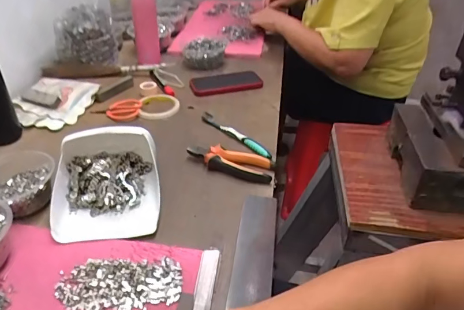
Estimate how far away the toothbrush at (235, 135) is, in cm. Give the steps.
Edges: (202, 114), (272, 158)
Real size across the view ≈ 15.7 cm
Size in pixels = sqrt((272 - 202)^2 + (158 - 114)^2) = 83 px
Focal length ≈ 370 px
Distance from the camera = focal length * real size / size in pixels = 370 * 15.7 / 83 = 70.0 cm
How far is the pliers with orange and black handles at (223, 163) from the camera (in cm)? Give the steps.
Edges: (186, 149), (269, 184)
Real size across the view ≈ 15.1 cm
Size in pixels = sqrt((269 - 186)^2 + (184 - 149)^2) = 90 px
Distance from the camera = focal length * real size / size in pixels = 370 * 15.1 / 90 = 62.1 cm
